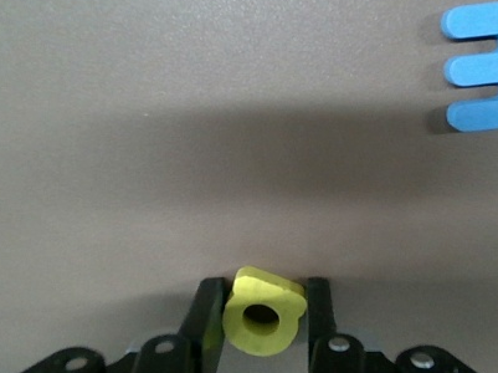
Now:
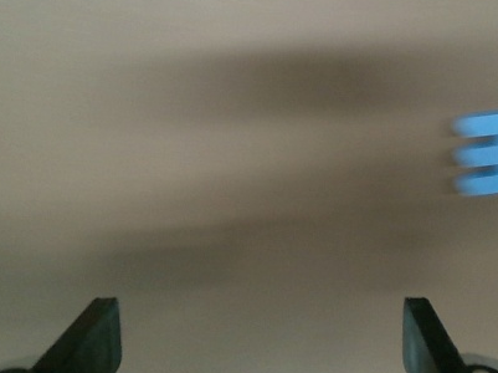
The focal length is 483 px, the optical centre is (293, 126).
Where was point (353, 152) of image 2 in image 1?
[295, 66]
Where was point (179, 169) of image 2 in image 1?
[43, 90]
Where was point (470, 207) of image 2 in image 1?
[472, 155]
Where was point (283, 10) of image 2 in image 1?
out of view
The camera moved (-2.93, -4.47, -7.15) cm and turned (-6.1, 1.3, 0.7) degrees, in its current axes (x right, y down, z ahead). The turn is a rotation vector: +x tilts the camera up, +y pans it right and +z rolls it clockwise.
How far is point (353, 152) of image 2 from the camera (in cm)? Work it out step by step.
In image 1: (295, 66)
Lens distortion: small
Without the rotation = (295, 66) rotated by (6.1, -1.3, -0.7) degrees = (283, 13)
Shift in y = 13 - 152 = -139 px
Pixels from centre = 13 - 126 = -113 px
Depth = (focal length * move down - pixels from centre * move ahead) / shift = (483 * (-4.47) - (-113) * (-7.15)) / (-139) = (-2159.01 - 807.95) / (-139) = -2966.96 / (-139) = 21.3 cm
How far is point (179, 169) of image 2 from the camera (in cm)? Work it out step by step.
In image 1: (43, 90)
Lens distortion: small
Without the rotation = (43, 90) rotated by (6.1, -1.3, -0.7) degrees = (25, 40)
Shift in x = 25 - 179 = -154 px
Pixels from centre = 25 - 293 = -268 px
Depth = (focal length * move right - pixels from centre * move ahead) / shift = (483 * (-2.93) - (-268) * (-7.15)) / (-154) = (-1415.19 - 1916.2) / (-154) = -3331.39 / (-154) = 21.6 cm
